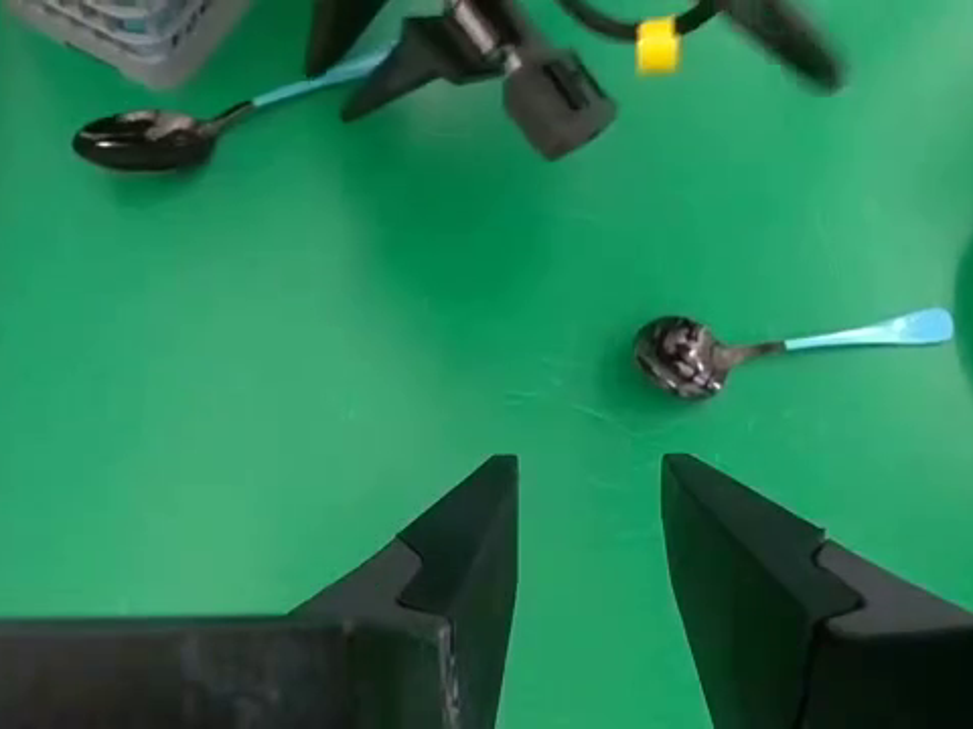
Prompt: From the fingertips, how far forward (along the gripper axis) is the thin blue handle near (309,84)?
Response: Roughly 246 mm ahead of the tips.

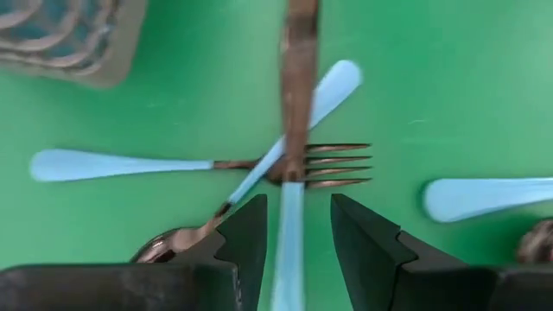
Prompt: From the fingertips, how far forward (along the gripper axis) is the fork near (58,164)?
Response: Roughly 39 mm ahead of the tips.

